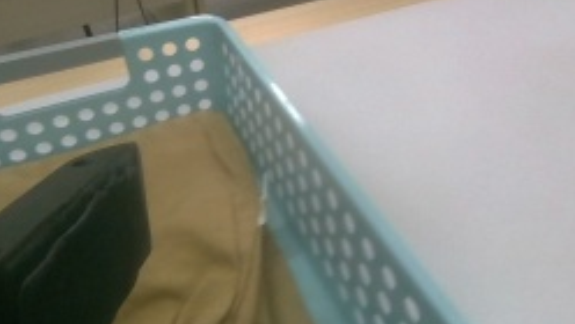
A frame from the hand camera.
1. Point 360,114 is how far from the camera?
380 mm
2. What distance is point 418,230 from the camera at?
294 mm
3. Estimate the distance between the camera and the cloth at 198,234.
250 mm
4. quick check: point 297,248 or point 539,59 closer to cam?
point 297,248
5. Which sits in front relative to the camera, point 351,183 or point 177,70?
point 351,183
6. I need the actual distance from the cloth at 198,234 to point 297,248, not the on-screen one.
60 mm
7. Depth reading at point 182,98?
352 mm
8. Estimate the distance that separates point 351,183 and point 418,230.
107 mm
